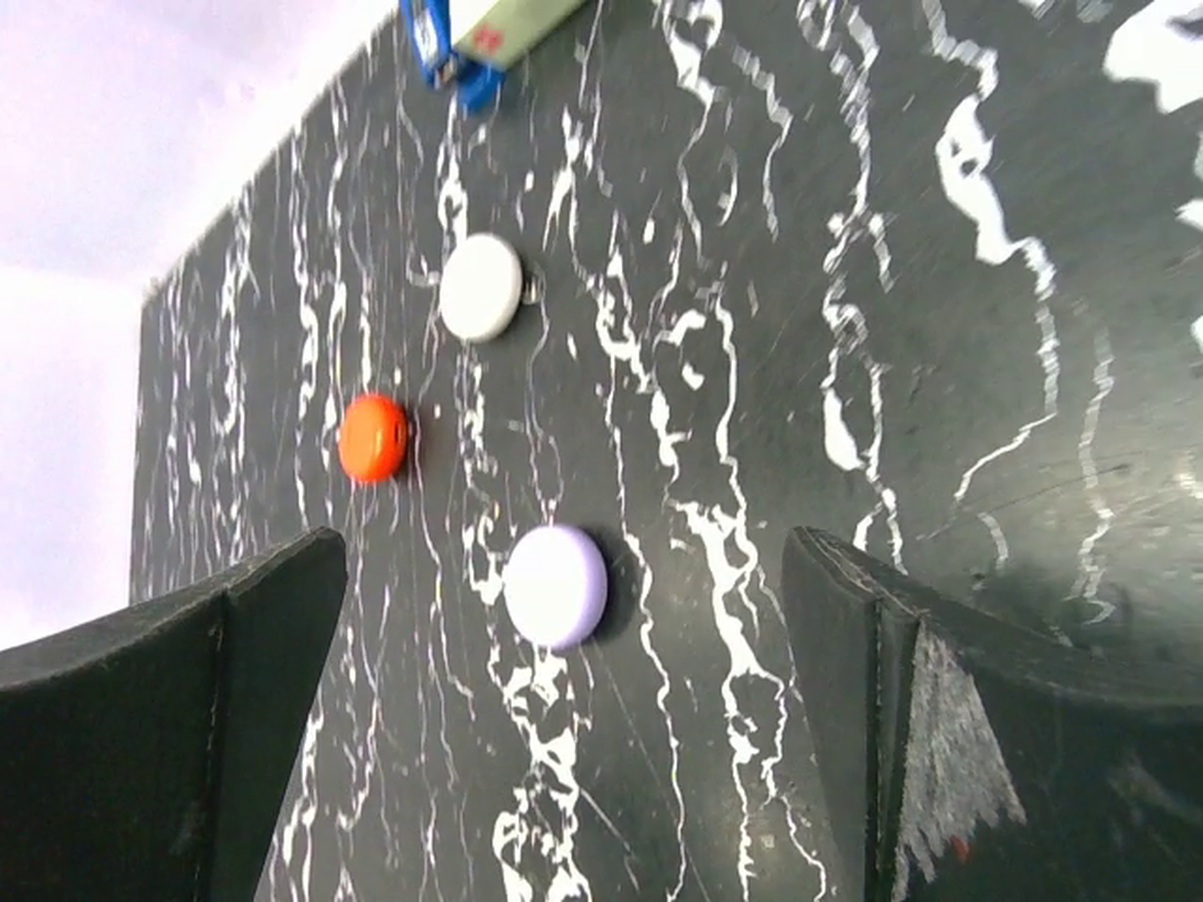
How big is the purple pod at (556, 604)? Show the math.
Real size ~ 4.9 cm
Opposite edges: (556, 525), (556, 651)
Size in pixels = 651 - 525 = 126 px
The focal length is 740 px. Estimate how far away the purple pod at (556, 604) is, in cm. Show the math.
Depth = focal length * real size / size in pixels = 740 * 4.9 / 126 = 28.8 cm
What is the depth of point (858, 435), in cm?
23.2
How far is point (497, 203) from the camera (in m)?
0.377
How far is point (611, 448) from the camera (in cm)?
30.3
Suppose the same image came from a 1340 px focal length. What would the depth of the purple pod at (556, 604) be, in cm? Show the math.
Depth = focal length * real size / size in pixels = 1340 * 4.9 / 126 = 52.1 cm
